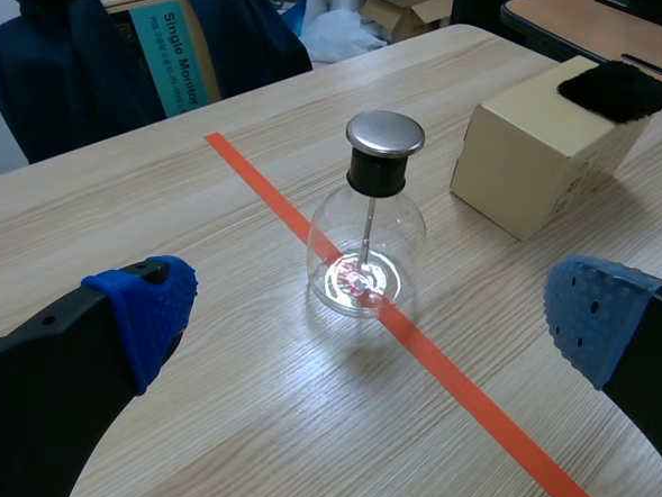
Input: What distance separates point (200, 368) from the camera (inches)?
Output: ~12.9 inches.
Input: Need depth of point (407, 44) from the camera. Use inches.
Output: ~27.7 inches.
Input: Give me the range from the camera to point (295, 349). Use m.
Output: ~0.341 metres.
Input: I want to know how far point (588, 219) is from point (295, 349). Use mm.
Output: ~329 millimetres.
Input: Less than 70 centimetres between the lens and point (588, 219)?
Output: Yep.
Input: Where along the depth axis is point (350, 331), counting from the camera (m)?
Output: ~0.353 metres.
